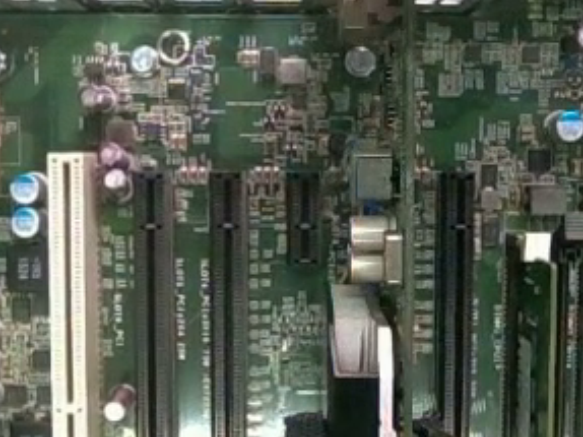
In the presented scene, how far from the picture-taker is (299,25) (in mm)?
217

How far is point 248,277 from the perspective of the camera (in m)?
0.222

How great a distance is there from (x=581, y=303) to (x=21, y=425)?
15.7 centimetres

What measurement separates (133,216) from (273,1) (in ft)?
0.225

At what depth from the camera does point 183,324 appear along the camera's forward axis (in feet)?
0.732

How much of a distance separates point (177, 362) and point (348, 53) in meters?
0.097

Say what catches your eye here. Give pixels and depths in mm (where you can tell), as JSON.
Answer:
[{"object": "green motherboard", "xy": [208, 143], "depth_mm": 219}, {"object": "gpu", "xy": [362, 366]}]

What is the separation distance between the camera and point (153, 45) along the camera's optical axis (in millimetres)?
218

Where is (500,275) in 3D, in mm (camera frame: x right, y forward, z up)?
(58, 220, -16)

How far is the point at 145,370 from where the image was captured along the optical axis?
0.222 meters

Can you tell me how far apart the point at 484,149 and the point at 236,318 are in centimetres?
8.2

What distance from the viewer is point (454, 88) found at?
8.52 inches

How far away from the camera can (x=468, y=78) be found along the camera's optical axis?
0.709 ft

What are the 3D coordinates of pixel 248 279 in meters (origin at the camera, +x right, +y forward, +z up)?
(-0.012, 0.222, -0.017)

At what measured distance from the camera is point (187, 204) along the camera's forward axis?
221 mm
